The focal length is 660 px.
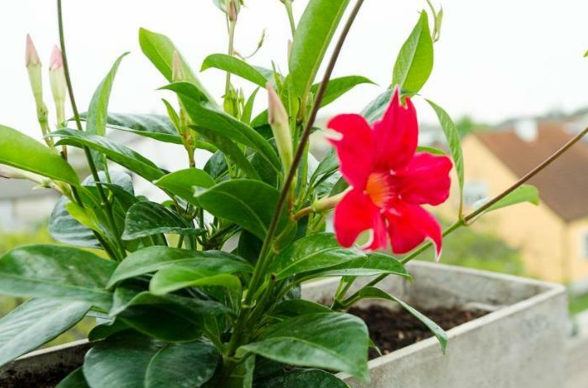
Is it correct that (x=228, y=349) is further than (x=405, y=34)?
No

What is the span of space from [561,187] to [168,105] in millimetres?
13521

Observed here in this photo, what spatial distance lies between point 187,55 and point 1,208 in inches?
71.7

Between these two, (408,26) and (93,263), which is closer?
(93,263)

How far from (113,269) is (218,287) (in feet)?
0.18

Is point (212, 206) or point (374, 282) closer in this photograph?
point (212, 206)

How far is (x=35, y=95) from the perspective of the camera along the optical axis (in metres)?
0.41

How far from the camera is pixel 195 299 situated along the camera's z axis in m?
0.34

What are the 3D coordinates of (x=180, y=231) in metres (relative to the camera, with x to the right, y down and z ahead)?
(-0.06, 0.02, 0.36)

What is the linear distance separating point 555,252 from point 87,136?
1204 cm

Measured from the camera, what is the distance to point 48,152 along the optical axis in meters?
0.37

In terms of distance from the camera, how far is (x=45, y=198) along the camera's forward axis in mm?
1575

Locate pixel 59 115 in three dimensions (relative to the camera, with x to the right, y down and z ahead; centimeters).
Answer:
(-14, -5, 42)

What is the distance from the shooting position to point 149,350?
0.35m

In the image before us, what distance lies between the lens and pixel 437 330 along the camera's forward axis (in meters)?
0.39

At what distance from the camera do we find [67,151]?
1.29 feet

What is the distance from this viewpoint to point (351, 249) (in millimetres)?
367

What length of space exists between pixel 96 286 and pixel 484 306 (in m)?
0.36

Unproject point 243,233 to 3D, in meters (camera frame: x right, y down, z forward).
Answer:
(-0.03, 0.02, 0.39)

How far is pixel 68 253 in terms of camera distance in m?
0.35

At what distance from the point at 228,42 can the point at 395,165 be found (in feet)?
0.53
